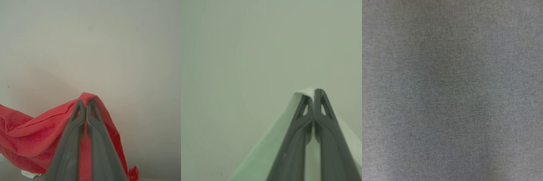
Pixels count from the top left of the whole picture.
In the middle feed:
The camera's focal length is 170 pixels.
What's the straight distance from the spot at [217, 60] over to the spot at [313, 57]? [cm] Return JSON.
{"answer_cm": 22.5}
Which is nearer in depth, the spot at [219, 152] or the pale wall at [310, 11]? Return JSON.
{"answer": "spot at [219, 152]"}
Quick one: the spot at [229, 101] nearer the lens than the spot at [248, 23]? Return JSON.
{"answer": true}
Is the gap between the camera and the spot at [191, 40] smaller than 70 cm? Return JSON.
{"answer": true}
